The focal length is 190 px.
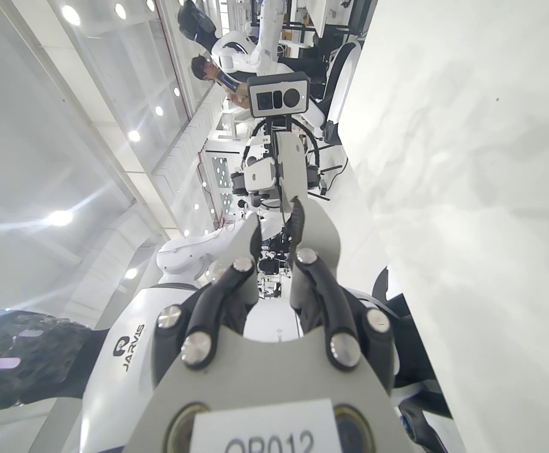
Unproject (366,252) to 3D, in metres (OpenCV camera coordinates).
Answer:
(0.685, 0.352, 1.667)

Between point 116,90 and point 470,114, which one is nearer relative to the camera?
point 470,114

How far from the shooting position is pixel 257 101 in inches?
8.06

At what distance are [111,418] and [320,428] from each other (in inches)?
18.93

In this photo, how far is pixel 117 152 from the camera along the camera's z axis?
2.86 metres

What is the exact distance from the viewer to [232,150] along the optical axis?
472.8 cm

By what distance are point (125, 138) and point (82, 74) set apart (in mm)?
764

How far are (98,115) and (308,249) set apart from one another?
3.73m

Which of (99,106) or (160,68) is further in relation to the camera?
(160,68)

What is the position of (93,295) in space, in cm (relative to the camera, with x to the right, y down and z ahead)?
(-275.9, 118.8, 271.3)

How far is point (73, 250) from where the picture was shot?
262.6cm

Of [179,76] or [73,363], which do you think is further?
[179,76]

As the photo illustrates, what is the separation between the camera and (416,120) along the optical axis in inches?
9.05

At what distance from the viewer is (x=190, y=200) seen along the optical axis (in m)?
4.63

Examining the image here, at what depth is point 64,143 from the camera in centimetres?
240.1

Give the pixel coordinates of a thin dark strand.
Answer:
[284, 218]

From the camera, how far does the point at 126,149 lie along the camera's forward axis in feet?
9.31

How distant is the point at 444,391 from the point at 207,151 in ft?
17.35
